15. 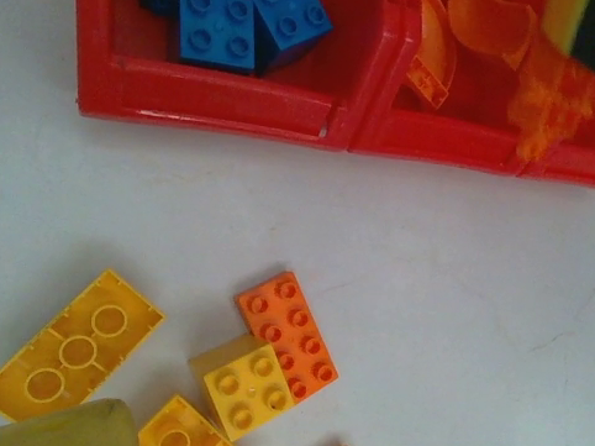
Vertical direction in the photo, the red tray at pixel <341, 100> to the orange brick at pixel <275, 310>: down.
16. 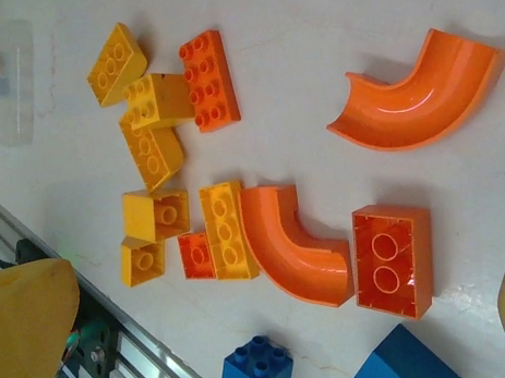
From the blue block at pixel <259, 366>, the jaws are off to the right as seen in the photo.
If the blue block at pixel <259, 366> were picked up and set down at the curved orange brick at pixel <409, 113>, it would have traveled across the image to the right.
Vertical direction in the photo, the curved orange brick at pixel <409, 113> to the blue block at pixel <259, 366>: down.
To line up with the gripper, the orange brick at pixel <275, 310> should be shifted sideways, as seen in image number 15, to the right.
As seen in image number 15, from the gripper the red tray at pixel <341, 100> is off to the left.
